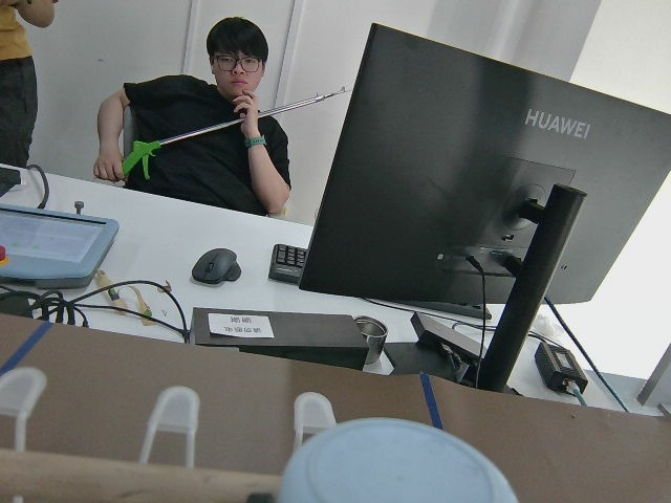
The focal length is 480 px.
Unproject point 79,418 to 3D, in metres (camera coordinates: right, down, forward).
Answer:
(-0.207, 0.136, 0.389)

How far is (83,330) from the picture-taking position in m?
0.486

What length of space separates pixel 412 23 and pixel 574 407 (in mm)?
1990

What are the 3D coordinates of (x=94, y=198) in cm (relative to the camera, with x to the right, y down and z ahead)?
(-51.3, -10.9, 102.9)

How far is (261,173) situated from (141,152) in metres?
0.366

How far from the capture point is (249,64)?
1.488 meters

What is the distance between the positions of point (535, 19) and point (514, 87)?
157.6 centimetres

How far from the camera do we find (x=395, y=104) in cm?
51.3

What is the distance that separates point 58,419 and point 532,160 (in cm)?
56.7

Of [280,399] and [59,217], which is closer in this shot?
[280,399]

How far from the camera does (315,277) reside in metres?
0.600

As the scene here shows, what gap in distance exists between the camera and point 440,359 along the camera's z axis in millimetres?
708

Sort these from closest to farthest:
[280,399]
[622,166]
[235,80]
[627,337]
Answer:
[280,399]
[622,166]
[235,80]
[627,337]

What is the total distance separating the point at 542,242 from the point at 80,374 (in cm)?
51.2

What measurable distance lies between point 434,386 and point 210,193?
1101 millimetres

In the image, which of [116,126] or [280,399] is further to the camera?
[116,126]

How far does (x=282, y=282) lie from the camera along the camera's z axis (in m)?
0.899

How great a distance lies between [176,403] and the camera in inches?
8.67

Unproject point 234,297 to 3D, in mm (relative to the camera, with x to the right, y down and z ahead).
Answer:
(-171, 79, 811)

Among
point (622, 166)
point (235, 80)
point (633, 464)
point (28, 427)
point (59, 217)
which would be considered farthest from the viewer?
point (235, 80)

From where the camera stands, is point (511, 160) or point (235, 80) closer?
point (511, 160)

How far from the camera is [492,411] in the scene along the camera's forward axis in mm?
524

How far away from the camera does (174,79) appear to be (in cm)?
159.9
